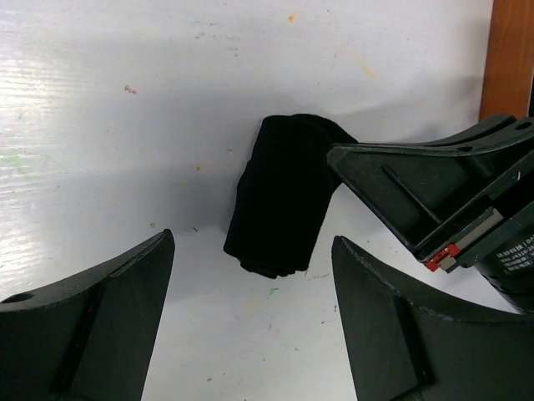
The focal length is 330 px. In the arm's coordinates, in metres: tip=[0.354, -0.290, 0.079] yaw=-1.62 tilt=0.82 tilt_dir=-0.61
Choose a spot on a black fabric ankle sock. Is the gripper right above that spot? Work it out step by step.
Black fabric ankle sock: pixel (288, 184)
Where the gripper would land: (204, 210)
Error right in the picture ~ 0.037 m
Error up in the picture ~ 0.020 m
Picture right, in the arm's axes = (cos(yaw), sin(yaw)) = (cos(-1.62), sin(-1.62)) = (-0.049, -0.999)
Picture up, in the arm's axes = (-sin(yaw), cos(yaw)) = (0.999, -0.049)
Move = error right * picture right + error up * picture up = 0.037 * (-0.049, -0.999) + 0.020 * (0.999, -0.049) = (0.018, -0.038) m
Target = tip + move = (0.354, -0.290) + (0.018, -0.038) = (0.372, -0.328) m
Length of the move = sqrt(0.018**2 + (-0.038)**2) = 0.042 m
Lined up (within 0.02 m)? 0.042 >= 0.02, so no
